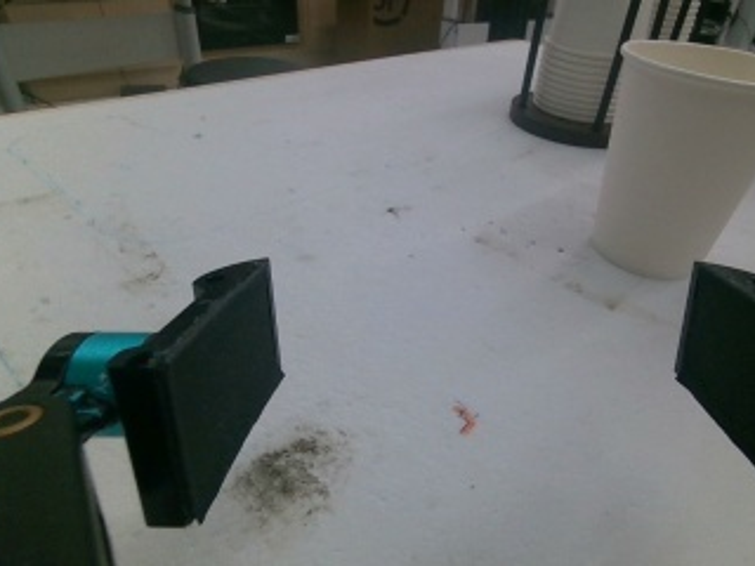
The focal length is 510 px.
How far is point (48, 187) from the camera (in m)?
0.26
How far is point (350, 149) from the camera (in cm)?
33.4
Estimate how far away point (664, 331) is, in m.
0.21
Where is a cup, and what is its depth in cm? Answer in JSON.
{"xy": [692, 152], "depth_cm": 20.2}
